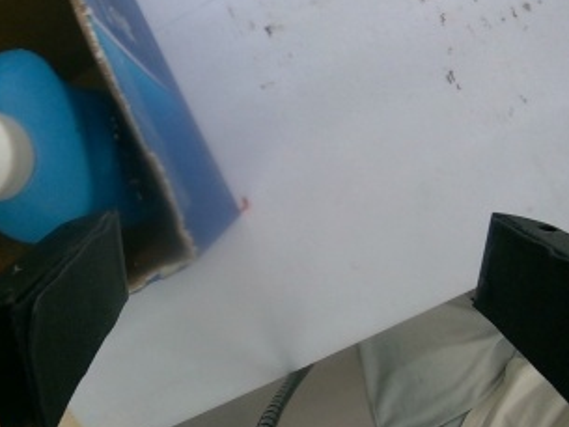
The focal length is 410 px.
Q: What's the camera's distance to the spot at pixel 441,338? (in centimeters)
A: 47.3cm.
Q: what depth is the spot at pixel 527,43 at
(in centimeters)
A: 31.8cm.
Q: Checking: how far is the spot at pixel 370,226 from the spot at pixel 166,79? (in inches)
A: 7.5in.
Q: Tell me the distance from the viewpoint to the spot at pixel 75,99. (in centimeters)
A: 17.0cm.
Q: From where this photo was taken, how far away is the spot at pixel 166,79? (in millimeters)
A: 270mm.
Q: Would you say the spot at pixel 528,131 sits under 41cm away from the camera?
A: Yes.
